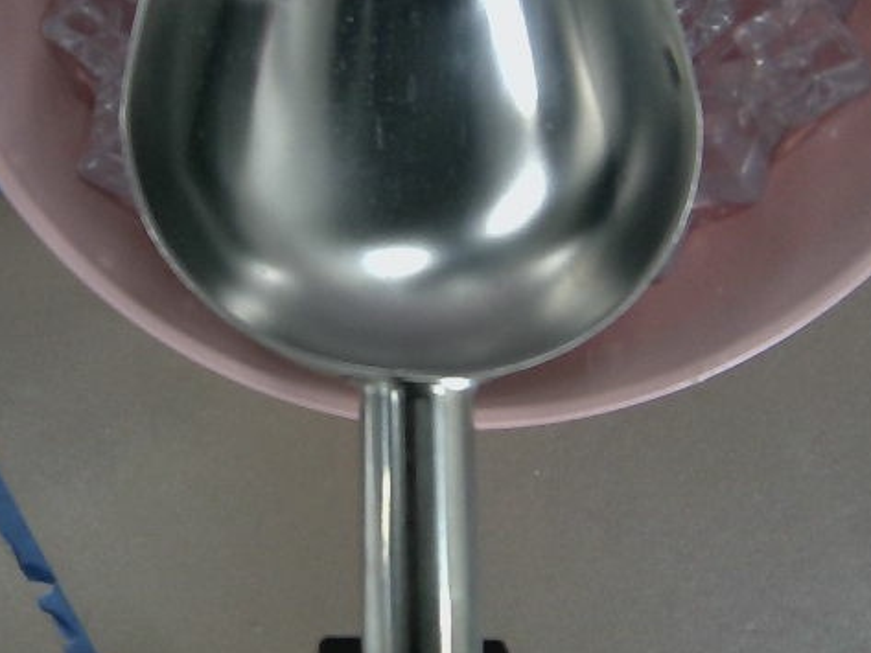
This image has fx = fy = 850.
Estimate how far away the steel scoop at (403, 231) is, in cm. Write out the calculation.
True size ≈ 9.1 cm
Edges: (150, 231), (680, 231)
Size in pixels = 680 − 150 = 530 px
Distance = focal length × true size / size in pixels = 850 × 9.1 / 530 = 14.6 cm
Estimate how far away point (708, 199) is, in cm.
18.4
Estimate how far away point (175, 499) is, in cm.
27.3
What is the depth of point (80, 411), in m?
0.270
